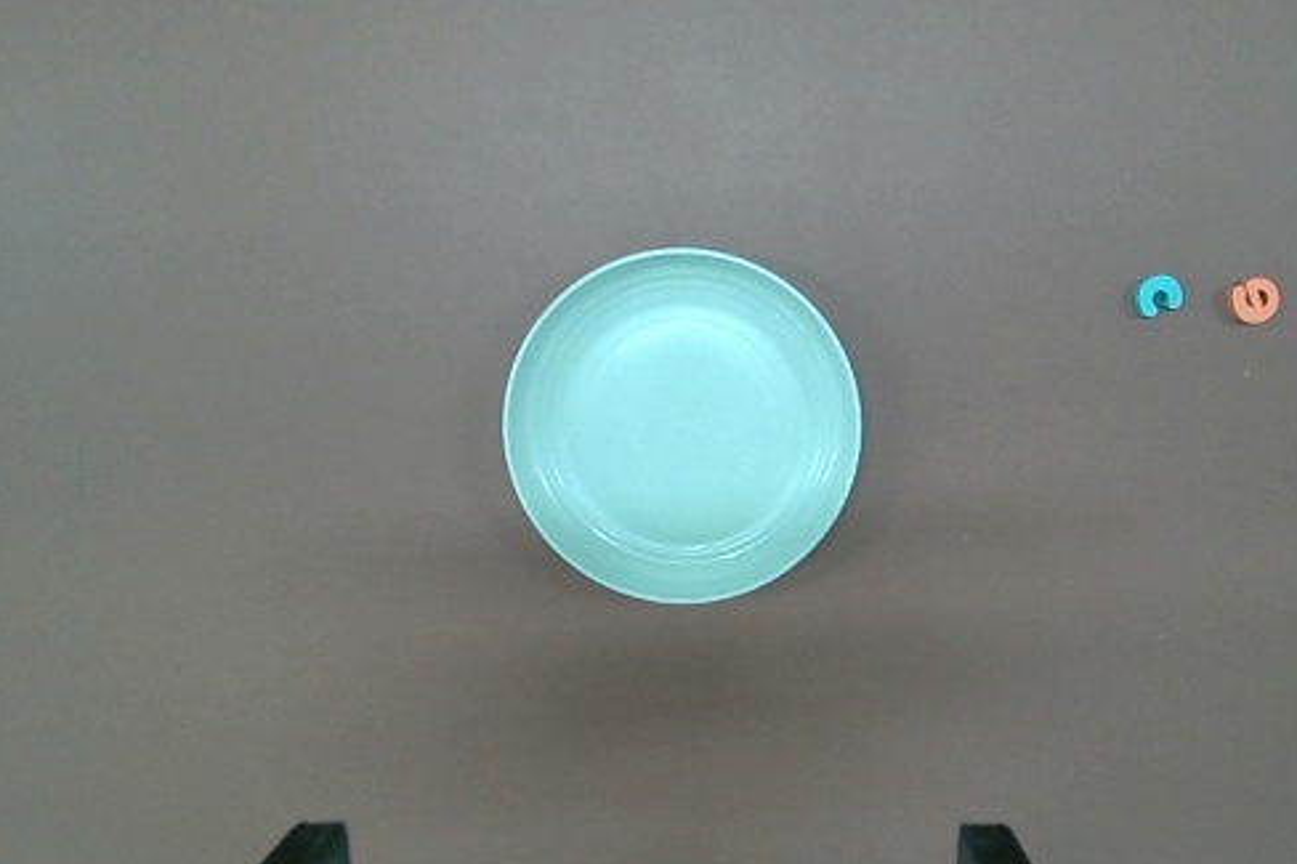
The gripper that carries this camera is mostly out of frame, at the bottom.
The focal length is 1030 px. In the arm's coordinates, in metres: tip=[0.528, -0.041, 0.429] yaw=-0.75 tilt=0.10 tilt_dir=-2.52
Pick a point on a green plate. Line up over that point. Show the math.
Green plate: at (679, 392)
Spot straight below the gripper: (717, 422)
Gap right in the picture ≈ -0.021 m
Gap up in the picture ≈ 0.018 m
Picture right, in the arm's axes = (cos(yaw), sin(yaw)) = (cos(-0.75), sin(-0.75)) = (0.732, -0.682)
Picture up, in the arm's axes = (-sin(yaw), cos(yaw)) = (0.682, 0.732)
Move = gap right × picture right + gap up × picture up = -0.021 × (0.732, -0.682) + 0.018 × (0.682, 0.732) = (-0.003, 0.027) m
Goal = tip + move = (0.528, -0.041) + (-0.003, 0.027) = (0.525, -0.014) m
Distance to move = √((-0.003)² + 0.027²) = 0.027 m
Lined up before the move (within 0.02 m)? 0.027 ≥ 0.02, so no
